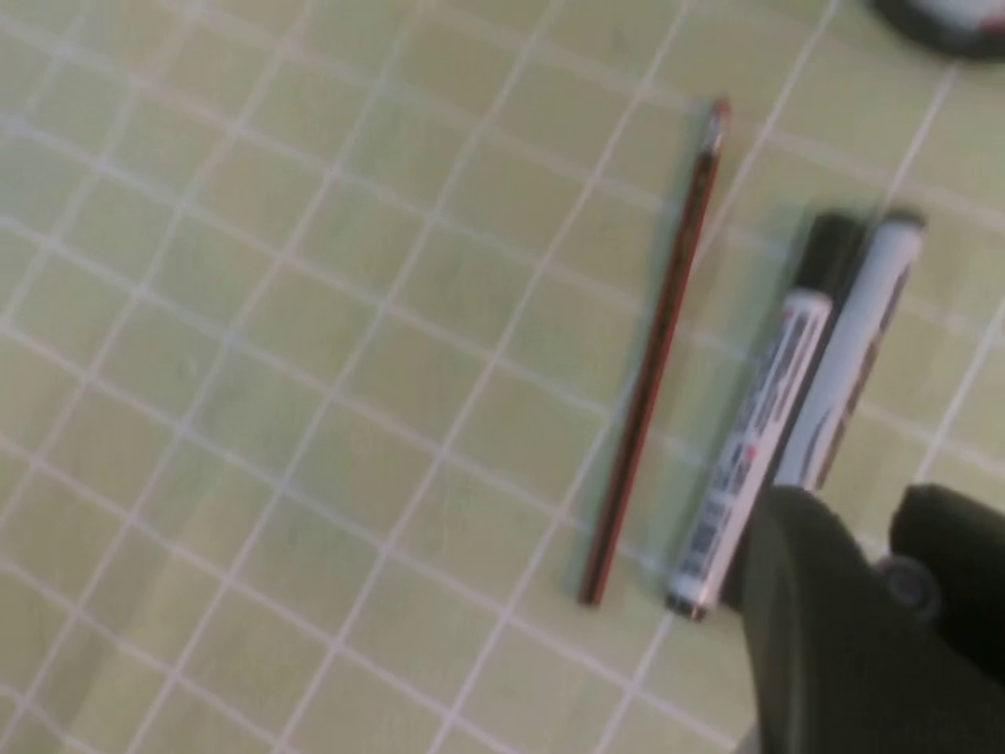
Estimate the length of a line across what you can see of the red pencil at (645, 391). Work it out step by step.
True size ≈ 18.6 cm
Edges: (588, 603), (723, 101)
Size in pixels = √((723 − 588)² + (603 − 101)²) = 520 px
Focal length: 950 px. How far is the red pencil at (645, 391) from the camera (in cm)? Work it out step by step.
Depth = focal length × true size ÷ size in pixels = 950 × 18.6 ÷ 520 = 34.0 cm
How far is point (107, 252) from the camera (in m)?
0.389
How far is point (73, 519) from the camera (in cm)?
36.7
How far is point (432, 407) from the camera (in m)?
0.346
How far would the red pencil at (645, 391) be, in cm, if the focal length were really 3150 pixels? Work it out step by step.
Depth = focal length × true size ÷ size in pixels = 3150 × 18.6 ÷ 520 = 112.7 cm
